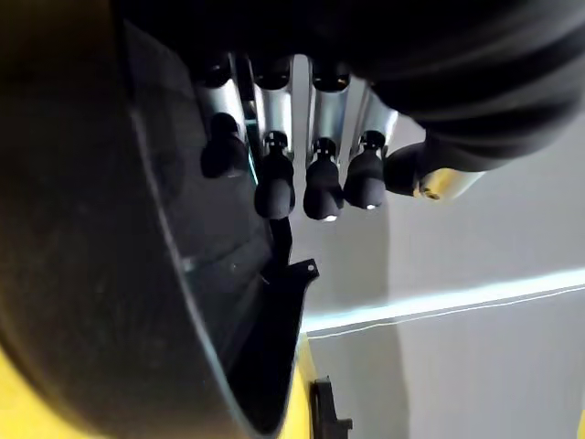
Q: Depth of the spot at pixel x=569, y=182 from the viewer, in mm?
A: approximately 731 millimetres
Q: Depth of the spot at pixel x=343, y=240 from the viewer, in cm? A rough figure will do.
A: approximately 79 centimetres
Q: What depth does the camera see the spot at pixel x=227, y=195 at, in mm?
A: approximately 198 millimetres
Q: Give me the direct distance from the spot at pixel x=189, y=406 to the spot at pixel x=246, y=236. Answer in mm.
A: approximately 151 millimetres
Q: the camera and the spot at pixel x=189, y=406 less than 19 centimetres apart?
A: yep
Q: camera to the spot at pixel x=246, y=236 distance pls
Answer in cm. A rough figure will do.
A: approximately 22 centimetres
